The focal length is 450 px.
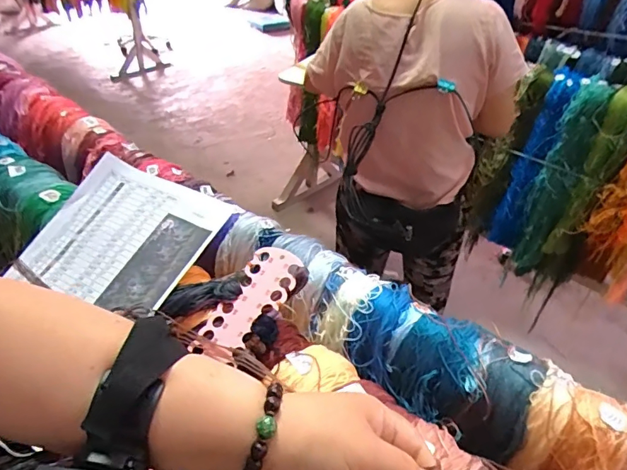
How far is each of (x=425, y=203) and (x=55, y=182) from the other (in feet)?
2.607

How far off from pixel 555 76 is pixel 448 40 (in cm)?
67.3

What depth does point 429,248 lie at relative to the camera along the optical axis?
1187 millimetres

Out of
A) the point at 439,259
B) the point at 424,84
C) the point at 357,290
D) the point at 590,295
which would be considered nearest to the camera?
the point at 357,290

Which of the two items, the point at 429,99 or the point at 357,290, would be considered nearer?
the point at 357,290

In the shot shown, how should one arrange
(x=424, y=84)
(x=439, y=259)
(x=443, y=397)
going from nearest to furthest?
(x=443, y=397)
(x=424, y=84)
(x=439, y=259)

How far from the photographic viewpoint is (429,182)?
107.9 centimetres

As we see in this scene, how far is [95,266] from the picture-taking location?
512 mm

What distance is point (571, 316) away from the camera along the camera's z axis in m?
1.853

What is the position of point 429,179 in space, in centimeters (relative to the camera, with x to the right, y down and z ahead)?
(27.5, -13.1, 107.5)

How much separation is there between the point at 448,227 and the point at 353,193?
0.269 meters

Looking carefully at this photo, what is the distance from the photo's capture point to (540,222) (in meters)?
1.560

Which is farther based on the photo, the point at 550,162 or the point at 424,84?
the point at 550,162

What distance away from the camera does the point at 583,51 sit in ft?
4.947

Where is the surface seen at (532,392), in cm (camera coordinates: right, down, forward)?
(22.7, 16.3, 46.7)

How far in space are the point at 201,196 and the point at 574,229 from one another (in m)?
1.386

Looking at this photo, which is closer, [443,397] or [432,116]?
[443,397]

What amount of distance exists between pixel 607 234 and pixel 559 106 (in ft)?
1.452

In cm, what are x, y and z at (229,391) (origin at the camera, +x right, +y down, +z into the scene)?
(-5.1, 9.5, 27.4)

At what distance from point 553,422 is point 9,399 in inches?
18.36

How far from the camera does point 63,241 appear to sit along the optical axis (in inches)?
21.54

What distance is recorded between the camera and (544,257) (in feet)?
5.563

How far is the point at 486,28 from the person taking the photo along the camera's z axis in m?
0.905
